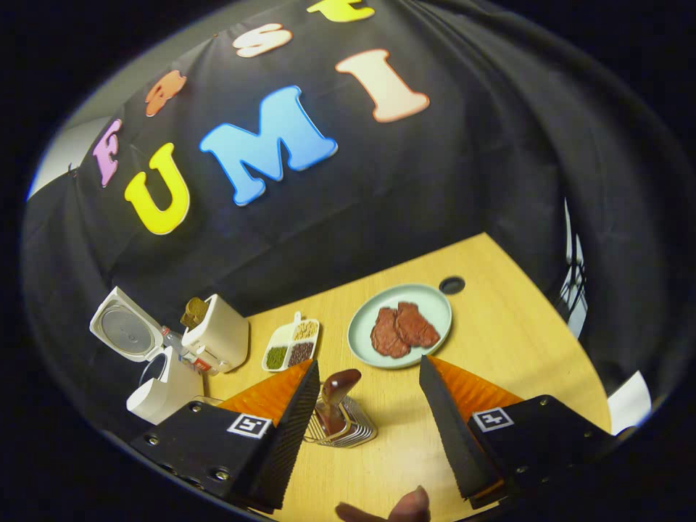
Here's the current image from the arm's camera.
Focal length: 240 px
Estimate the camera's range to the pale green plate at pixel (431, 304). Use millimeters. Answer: 412mm
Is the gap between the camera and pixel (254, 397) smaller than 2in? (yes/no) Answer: no
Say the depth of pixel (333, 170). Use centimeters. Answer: 57.5cm
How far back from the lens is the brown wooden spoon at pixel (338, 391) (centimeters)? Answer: 17.1cm
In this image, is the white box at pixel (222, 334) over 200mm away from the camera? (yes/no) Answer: yes
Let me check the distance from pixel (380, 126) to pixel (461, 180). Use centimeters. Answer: 26.9cm
